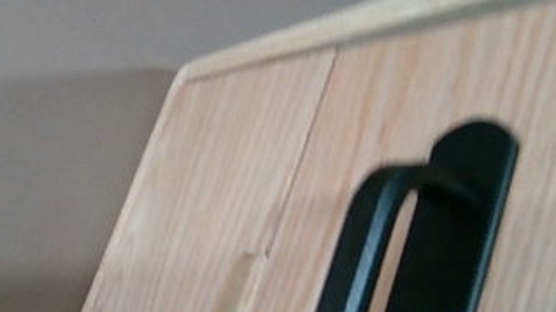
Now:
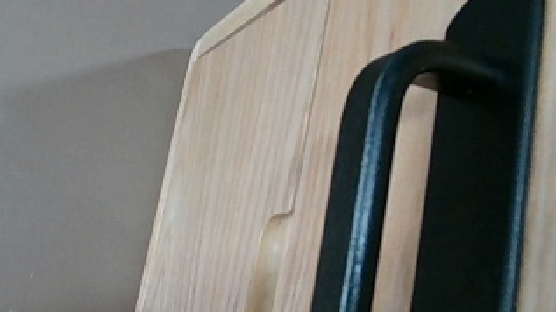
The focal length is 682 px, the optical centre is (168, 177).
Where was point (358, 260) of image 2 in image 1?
out of view
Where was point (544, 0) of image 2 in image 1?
[518, 146]
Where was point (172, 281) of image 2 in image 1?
[130, 286]
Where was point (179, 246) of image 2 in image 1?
[141, 255]
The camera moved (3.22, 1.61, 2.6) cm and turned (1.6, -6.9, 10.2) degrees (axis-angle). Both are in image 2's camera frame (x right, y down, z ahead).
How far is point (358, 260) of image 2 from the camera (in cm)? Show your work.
Match in image 1: out of view, so can't triangulate
Depth ≈ 12.5 cm
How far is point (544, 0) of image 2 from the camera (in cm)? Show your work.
Match in image 1: (518, 146)
Lens distortion: small
Without the rotation = (518, 146) rotated by (-1.6, 6.9, -10.2) degrees = (617, 90)
Parallax in y = 90 − 0 = 90 px
Pixels from centre = 90 − 177 = -87 px
Depth = (focal length × move down − pixels from centre × move ahead) ÷ parallax = (682 × 1.61 − (-87) × 2.6) ÷ 90 = (1098.02 − (-226.2)) ÷ 90 = 1324.22 ÷ 90 = 14.7 cm
